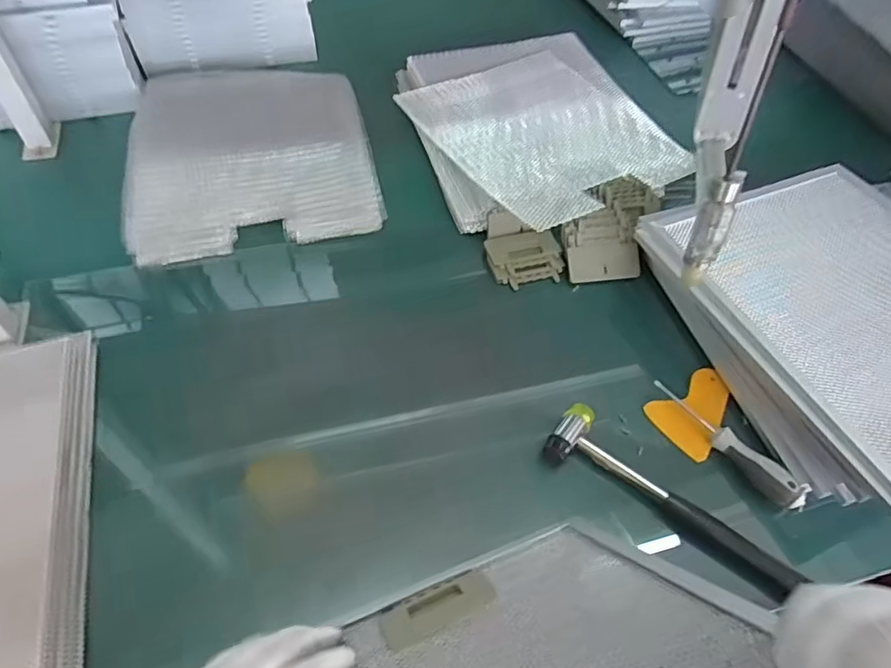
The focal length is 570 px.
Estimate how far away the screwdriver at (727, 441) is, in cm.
54.5
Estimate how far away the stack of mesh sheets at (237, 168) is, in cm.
73.5
